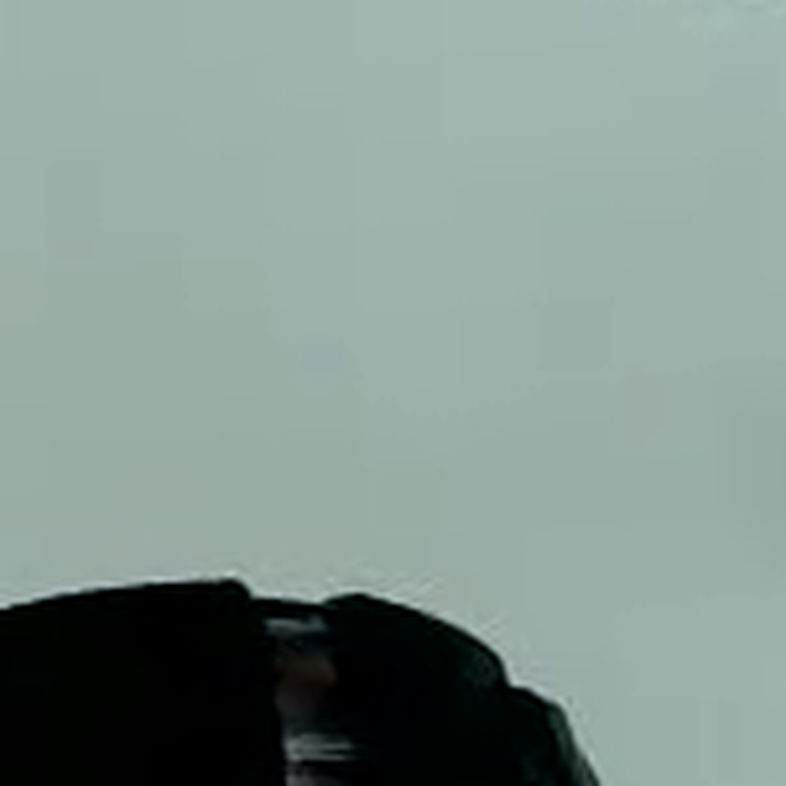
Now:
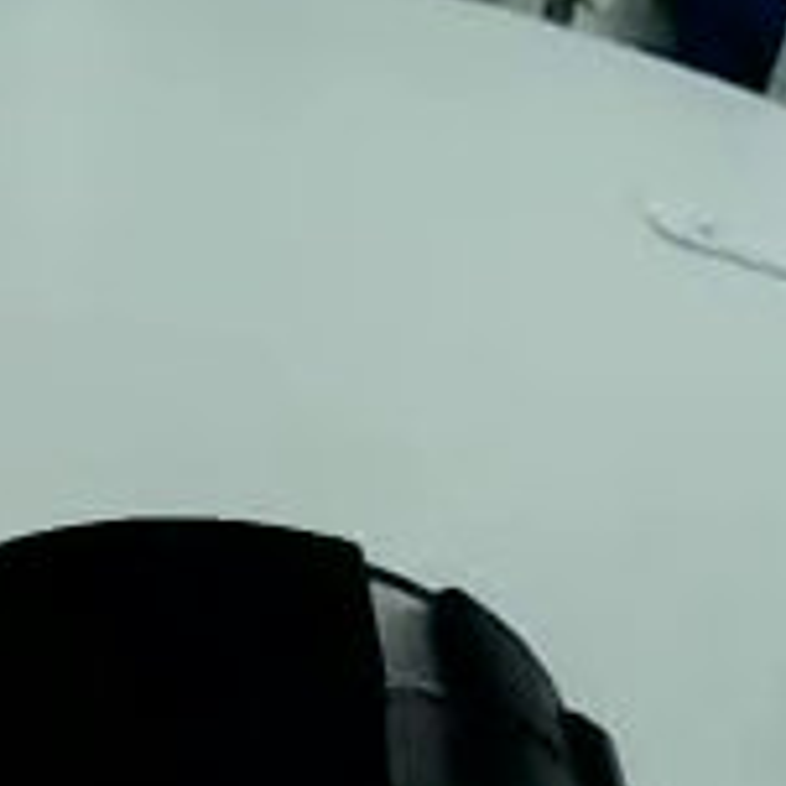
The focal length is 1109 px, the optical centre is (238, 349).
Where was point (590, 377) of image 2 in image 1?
[544, 133]
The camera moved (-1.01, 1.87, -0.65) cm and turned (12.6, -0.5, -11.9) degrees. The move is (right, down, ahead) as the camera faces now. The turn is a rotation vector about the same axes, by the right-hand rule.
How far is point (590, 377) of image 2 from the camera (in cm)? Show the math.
In image 1: (544, 133)
Lens distortion: too large to triangulate
Estimated depth ~ 34.3 cm
